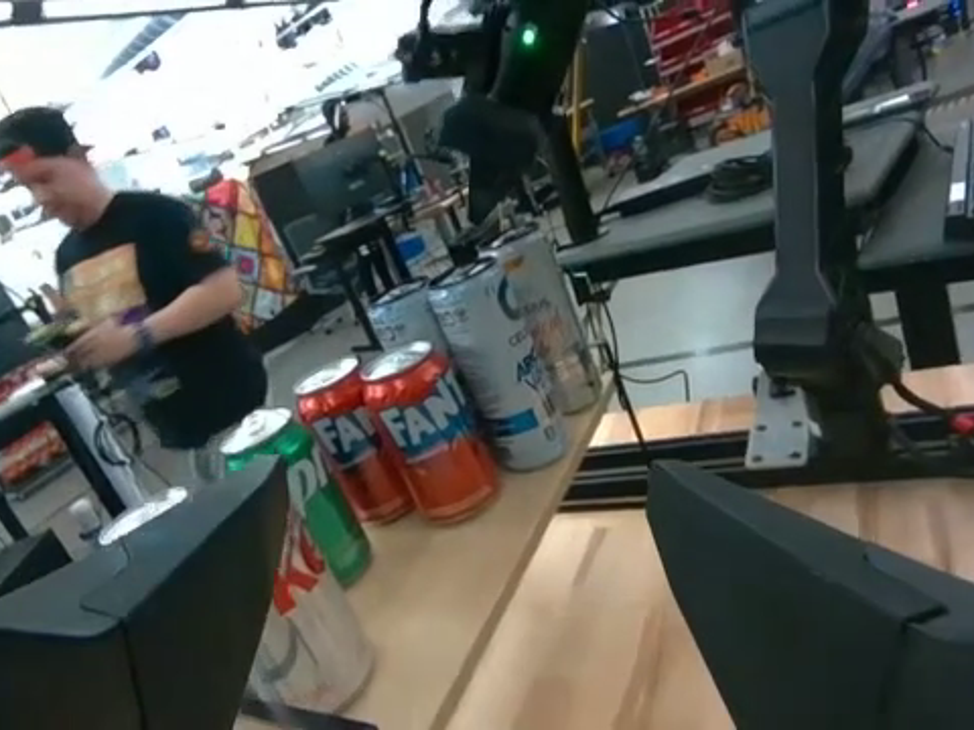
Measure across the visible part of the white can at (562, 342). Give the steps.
True span: about 15.6 cm
Opposite edges: (513, 232), (590, 405)
Span in the image = sqrt((590 - 513)^2 + (405 - 232)^2) = 189 px
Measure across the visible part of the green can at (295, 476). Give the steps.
True span: about 12.8 cm
Opposite edges: (242, 423), (370, 553)
Span in the image = sqrt((370 - 242)^2 + (553 - 423)^2) = 182 px
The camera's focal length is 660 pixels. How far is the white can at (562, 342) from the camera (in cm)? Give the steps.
Depth = focal length * true span / span in the image = 660 * 15.6 / 189 = 54.5 cm
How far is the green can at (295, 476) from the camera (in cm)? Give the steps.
Depth = focal length * true span / span in the image = 660 * 12.8 / 182 = 46.4 cm
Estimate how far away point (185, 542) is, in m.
0.073
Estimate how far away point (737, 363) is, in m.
2.493
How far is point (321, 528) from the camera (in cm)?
43.9
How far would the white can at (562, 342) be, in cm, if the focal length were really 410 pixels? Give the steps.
Depth = focal length * true span / span in the image = 410 * 15.6 / 189 = 33.8 cm
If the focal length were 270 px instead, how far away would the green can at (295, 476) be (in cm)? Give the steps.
Depth = focal length * true span / span in the image = 270 * 12.8 / 182 = 19.0 cm
